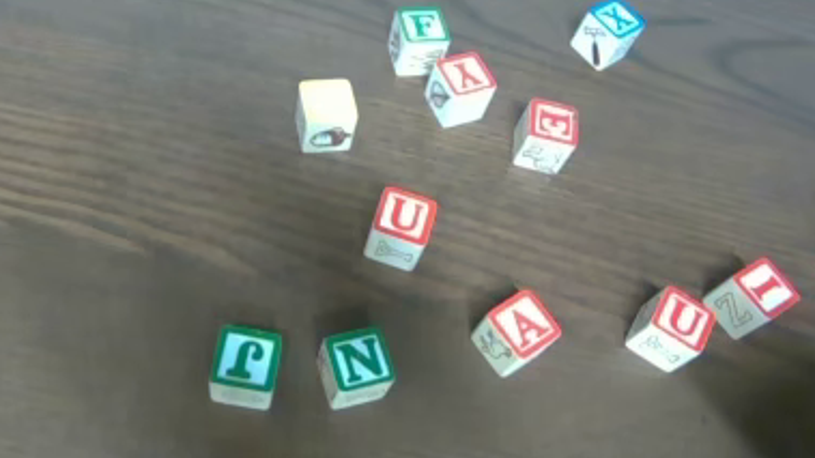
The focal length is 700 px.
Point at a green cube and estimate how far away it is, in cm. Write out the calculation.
Location: (244, 370)
Endpoints: (238, 406), (252, 330)
Apparent size = sqrt((252 - 238)^2 + (406 - 330)^2) = 77 px
Actual size: about 3.8 cm
Distance from the camera = focal length * actual size / apparent size = 700 * 3.8 / 77 = 34.5 cm
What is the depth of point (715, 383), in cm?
39.2
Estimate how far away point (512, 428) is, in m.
0.36
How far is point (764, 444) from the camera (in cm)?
37.9
